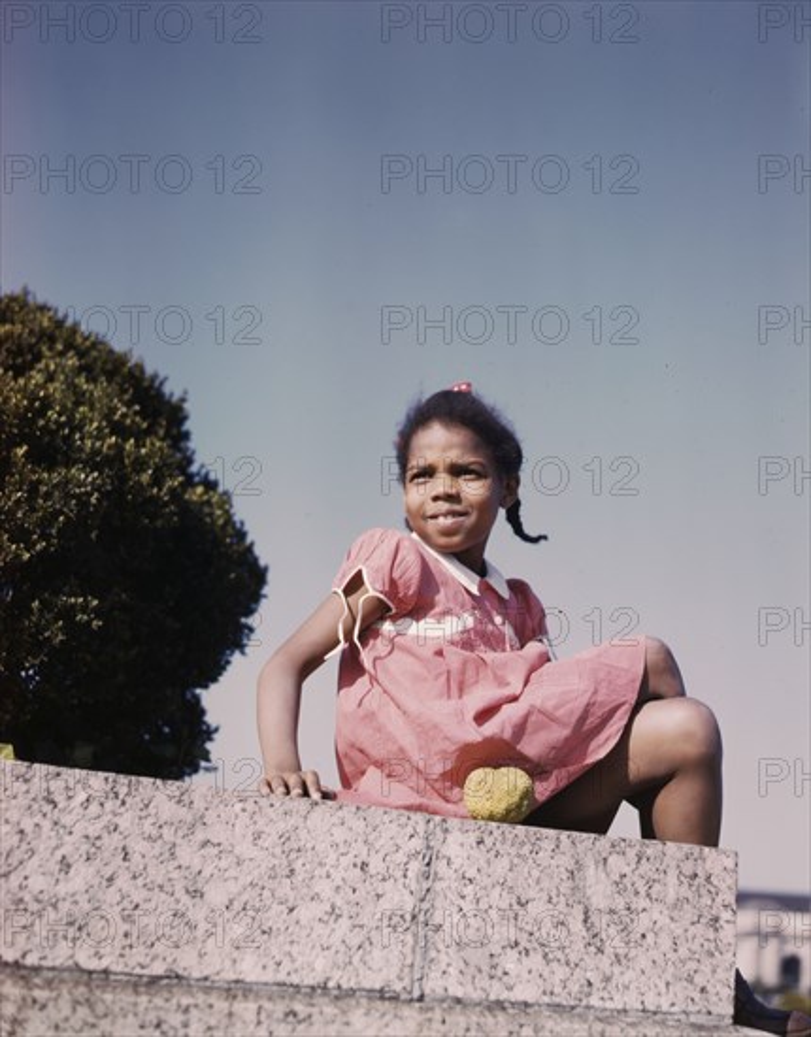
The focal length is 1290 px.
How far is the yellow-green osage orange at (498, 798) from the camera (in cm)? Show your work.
Edge pixels: (463, 795), (534, 795)
Actual size: about 18.5 cm
Size in pixels = 534 - 463 = 71 px
Distance = focal length * actual size / size in pixels = 1290 * 18.5 / 71 = 336.1 cm
